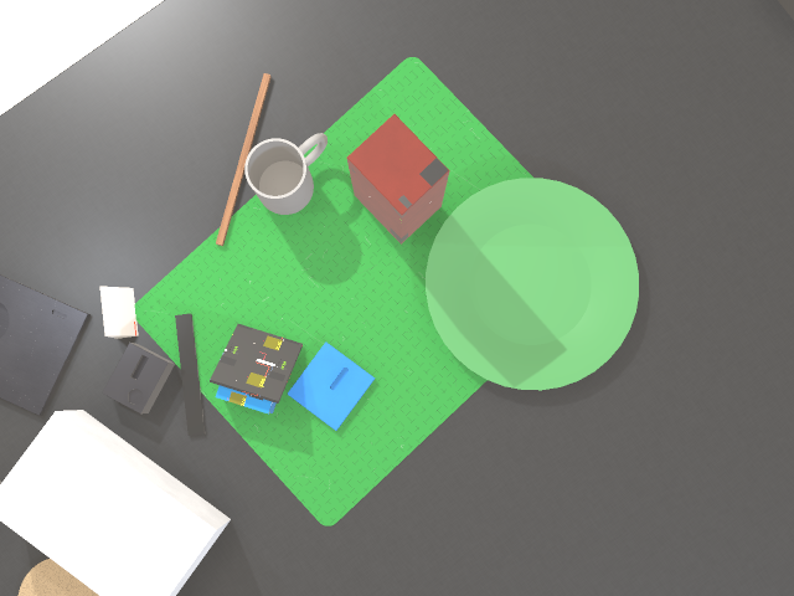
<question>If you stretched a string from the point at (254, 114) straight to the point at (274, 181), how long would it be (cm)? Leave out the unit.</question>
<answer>8.3</answer>
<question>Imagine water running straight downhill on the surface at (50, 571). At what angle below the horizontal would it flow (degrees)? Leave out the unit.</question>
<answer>0</answer>
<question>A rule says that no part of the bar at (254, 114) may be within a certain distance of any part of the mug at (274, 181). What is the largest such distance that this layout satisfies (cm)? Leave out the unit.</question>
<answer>1.8</answer>
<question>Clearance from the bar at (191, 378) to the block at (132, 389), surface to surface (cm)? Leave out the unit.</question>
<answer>0.7</answer>
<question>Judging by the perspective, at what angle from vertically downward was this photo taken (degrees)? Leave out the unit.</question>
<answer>6</answer>
